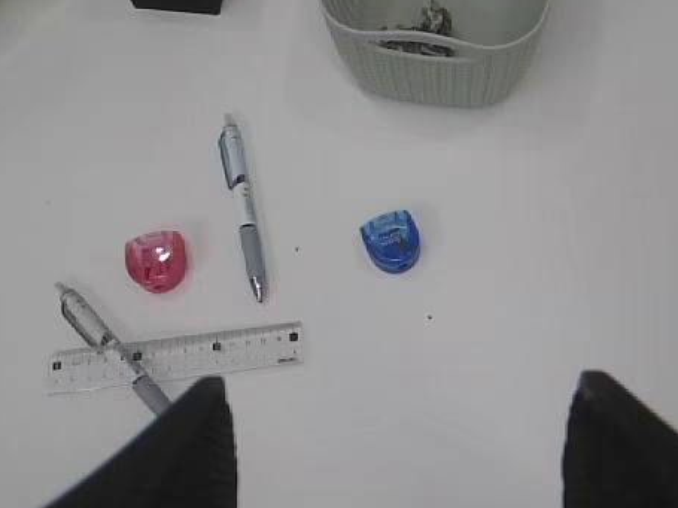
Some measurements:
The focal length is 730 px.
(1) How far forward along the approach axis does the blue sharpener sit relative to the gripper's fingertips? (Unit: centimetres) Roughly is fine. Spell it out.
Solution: Thirty-four centimetres
